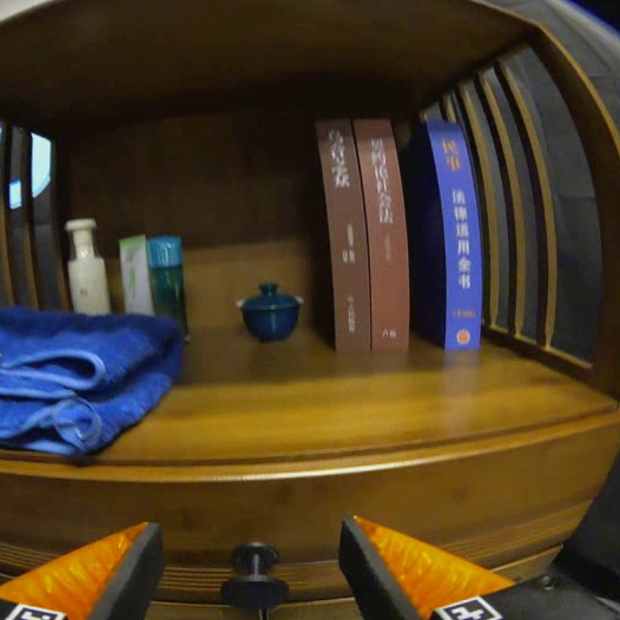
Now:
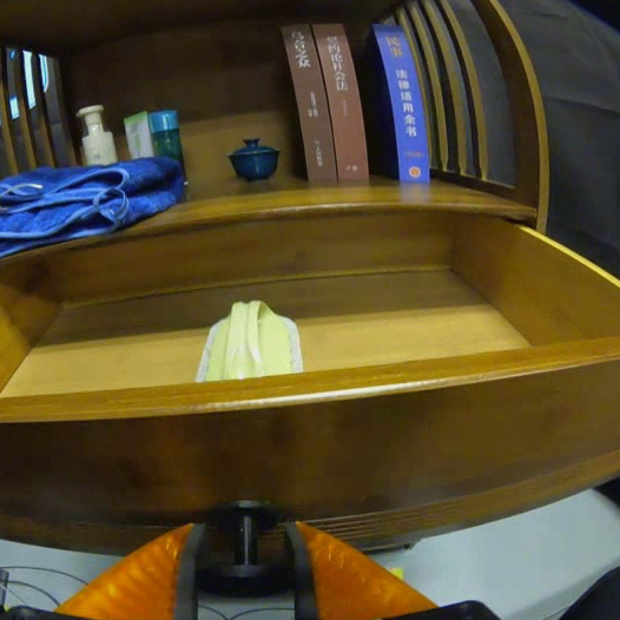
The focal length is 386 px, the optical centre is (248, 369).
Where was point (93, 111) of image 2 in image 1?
[84, 227]
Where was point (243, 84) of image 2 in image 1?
[265, 199]
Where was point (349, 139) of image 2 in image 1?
[389, 293]
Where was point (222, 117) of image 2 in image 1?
[236, 245]
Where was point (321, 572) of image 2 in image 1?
on the gripper
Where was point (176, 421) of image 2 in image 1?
moved
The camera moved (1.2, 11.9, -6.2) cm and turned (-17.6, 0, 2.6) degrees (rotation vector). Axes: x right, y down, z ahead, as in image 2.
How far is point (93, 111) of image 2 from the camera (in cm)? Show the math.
Same point in image 1: (84, 227)
Lens distortion: too large to triangulate
Depth ≈ 37.3 cm
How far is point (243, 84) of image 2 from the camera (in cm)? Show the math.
Same point in image 1: (265, 199)
Lens distortion: too large to triangulate
Depth ≈ 43.3 cm
